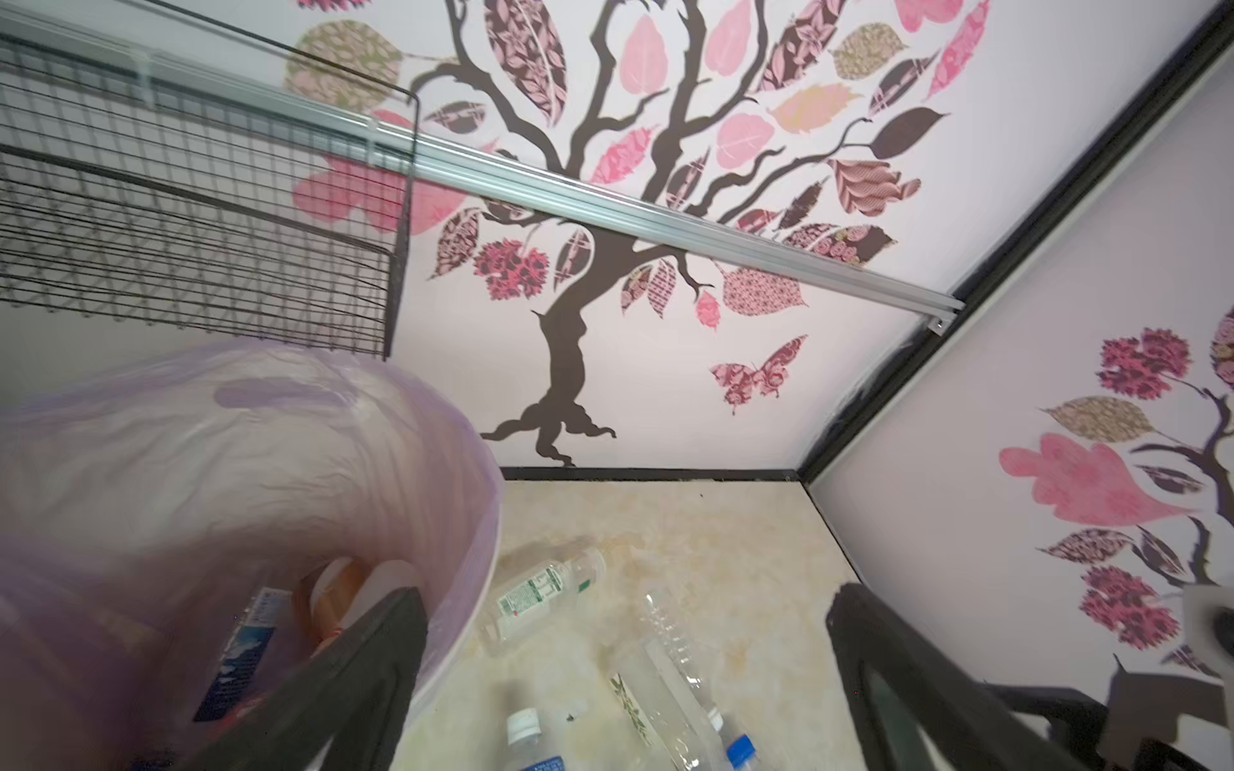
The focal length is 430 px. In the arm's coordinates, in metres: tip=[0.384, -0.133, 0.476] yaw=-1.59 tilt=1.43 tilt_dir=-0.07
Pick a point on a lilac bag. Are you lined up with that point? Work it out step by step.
Lilac bag: pixel (400, 434)
Spot straight below the gripper: below the picture
Error right in the picture ≈ -0.118 m
Error up in the picture ≈ 0.222 m
Picture right, in the arm's axes = (cos(yaw), sin(yaw)) = (cos(-1.59), sin(-1.59)) = (-0.019, -1.000)
Picture up, in the arm's axes = (-sin(yaw), cos(yaw)) = (1.000, -0.019)
Move = error right * picture right + error up * picture up = -0.118 * (-0.019, -1.000) + 0.222 * (1.000, -0.019) = (0.224, 0.114) m
Goal = tip + move = (0.384, -0.133) + (0.224, 0.114) = (0.608, -0.019) m
Length of the move = sqrt(0.224^2 + 0.114^2) = 0.251 m
Lined up (within 0.02 m)? 0.251 >= 0.02, so no
